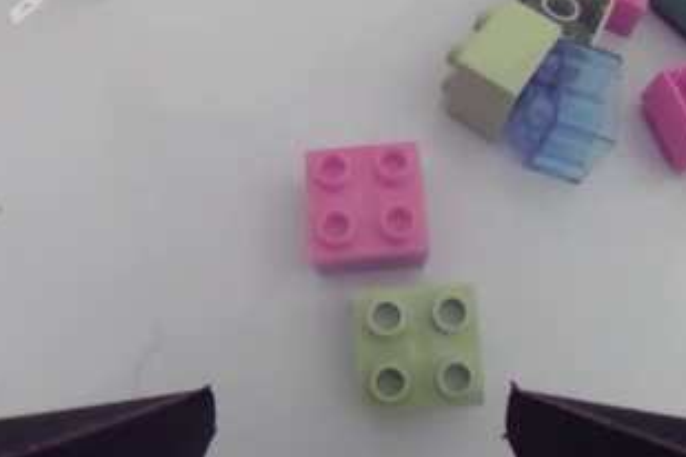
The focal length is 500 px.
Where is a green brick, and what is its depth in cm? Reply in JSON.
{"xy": [416, 322], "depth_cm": 12.7}
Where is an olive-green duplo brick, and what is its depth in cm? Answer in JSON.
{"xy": [496, 61], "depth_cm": 12.5}
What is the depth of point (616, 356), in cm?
13.8
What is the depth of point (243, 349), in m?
0.14
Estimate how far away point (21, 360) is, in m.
0.15
